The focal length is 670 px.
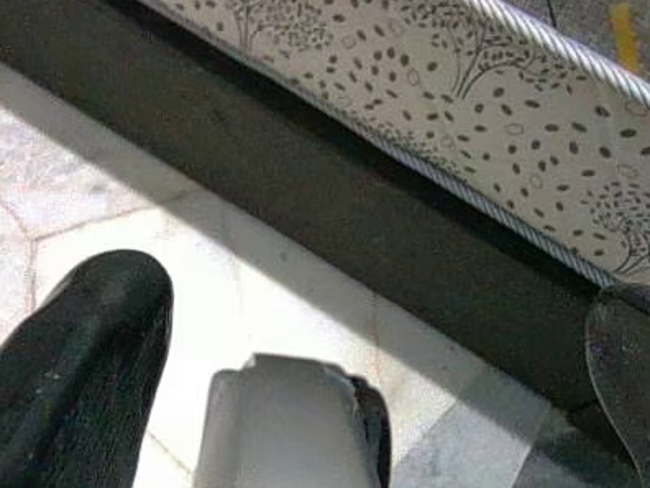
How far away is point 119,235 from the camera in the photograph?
0.61m

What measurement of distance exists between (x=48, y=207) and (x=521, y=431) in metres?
0.47

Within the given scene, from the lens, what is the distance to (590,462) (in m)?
0.58

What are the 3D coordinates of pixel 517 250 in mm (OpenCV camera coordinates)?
(131, 5, 448)

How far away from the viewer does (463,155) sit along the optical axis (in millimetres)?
410

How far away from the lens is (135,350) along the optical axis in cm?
8.1

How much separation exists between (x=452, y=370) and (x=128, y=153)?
368 millimetres

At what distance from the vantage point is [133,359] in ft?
0.26

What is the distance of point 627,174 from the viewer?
34.7cm

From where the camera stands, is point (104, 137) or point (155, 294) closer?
point (155, 294)

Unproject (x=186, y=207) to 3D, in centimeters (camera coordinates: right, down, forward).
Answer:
(-13.0, -3.3, 63.1)

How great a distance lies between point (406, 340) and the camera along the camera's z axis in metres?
0.60

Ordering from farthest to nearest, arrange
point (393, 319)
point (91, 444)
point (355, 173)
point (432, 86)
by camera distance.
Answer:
1. point (393, 319)
2. point (355, 173)
3. point (432, 86)
4. point (91, 444)

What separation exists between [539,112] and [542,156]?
0.104ft

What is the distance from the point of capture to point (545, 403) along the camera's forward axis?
0.60 meters

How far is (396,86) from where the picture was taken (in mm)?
397

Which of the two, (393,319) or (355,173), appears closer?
(355,173)

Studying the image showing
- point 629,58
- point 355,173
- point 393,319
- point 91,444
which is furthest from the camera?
point 393,319

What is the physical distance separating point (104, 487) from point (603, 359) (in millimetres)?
70

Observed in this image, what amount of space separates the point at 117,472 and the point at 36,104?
653 mm

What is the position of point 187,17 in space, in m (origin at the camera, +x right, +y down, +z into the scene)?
(-0.094, -0.156, 0.463)

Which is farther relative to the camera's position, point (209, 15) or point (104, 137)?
point (104, 137)
